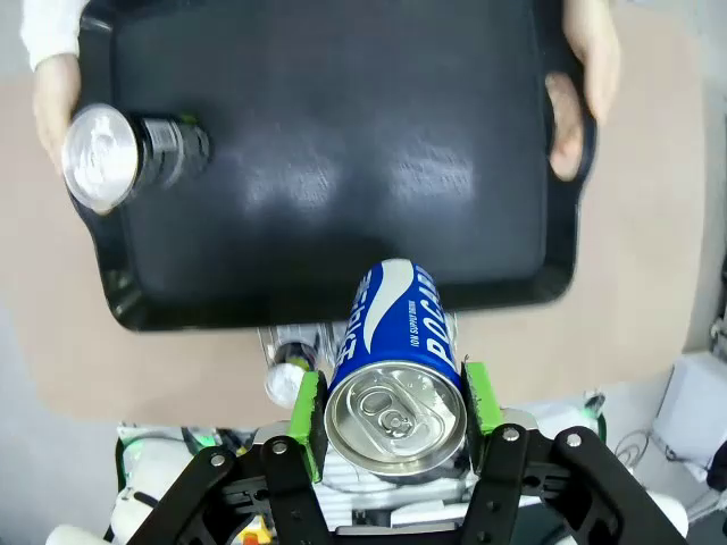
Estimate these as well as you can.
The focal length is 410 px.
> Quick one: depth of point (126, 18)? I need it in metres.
The camera is 0.243 metres from point (126, 18).
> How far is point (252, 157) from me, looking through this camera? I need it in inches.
Somewhere near 11.4 inches.
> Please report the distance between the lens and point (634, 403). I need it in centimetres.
Its depth is about 165.6 centimetres.
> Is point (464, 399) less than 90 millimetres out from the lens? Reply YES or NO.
NO
